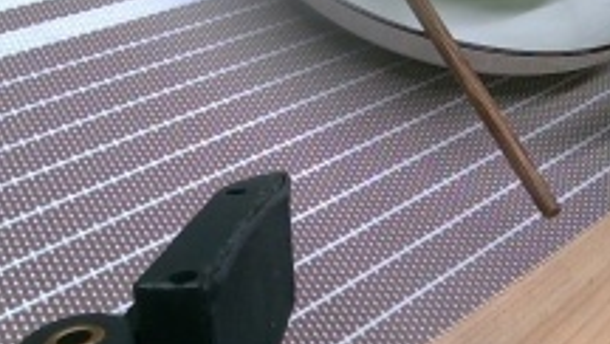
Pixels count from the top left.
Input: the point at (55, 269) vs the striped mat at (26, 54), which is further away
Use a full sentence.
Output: Depth comparison of the point at (55, 269) and the striped mat at (26, 54): the farther is the striped mat at (26, 54).
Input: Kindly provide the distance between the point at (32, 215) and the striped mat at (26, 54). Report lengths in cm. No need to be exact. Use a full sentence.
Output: The striped mat at (26, 54) lies at a distance from the point at (32, 215) of about 6 cm.
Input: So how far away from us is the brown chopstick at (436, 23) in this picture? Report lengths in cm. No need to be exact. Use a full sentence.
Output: Looking through the camera, the brown chopstick at (436, 23) is about 18 cm away.
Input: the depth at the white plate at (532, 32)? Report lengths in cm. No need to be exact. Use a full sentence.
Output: As far as I can tell, the white plate at (532, 32) is 22 cm from the camera.
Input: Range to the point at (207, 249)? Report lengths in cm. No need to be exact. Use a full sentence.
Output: The point at (207, 249) is at a depth of 8 cm.
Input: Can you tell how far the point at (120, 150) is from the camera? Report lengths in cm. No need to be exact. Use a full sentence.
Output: The point at (120, 150) lies at roughly 19 cm from the camera.
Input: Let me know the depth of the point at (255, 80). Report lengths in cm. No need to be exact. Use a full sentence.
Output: The point at (255, 80) is at a depth of 21 cm.
